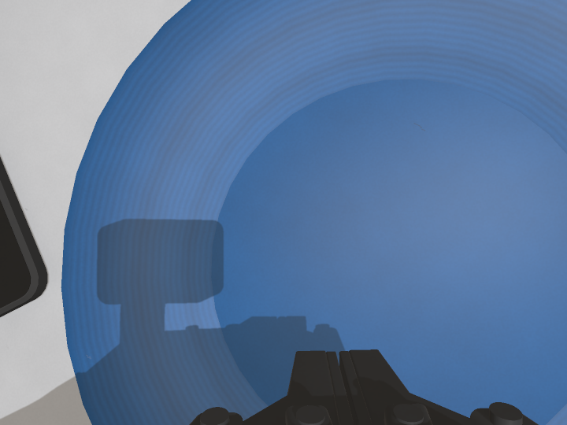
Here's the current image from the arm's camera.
From the lens, point (535, 362) is about 12.9 centimeters away.
The plate at pixel (326, 208) lies at roughly 14.1 centimeters from the camera.
distance from the plate at pixel (326, 208) to point (287, 185) is roughly 1.7 centimeters
Straight-line distance, point (96, 127) to point (191, 290): 6.9 centimeters.
The z-distance from the camera to point (545, 260) is 13.0 centimeters.
From the lens, point (287, 185) is about 14.4 centimeters away.
From the viewpoint of this photo, point (96, 127) is 13.9 centimeters away.
The camera sees point (79, 360) at a depth of 13.6 centimeters.
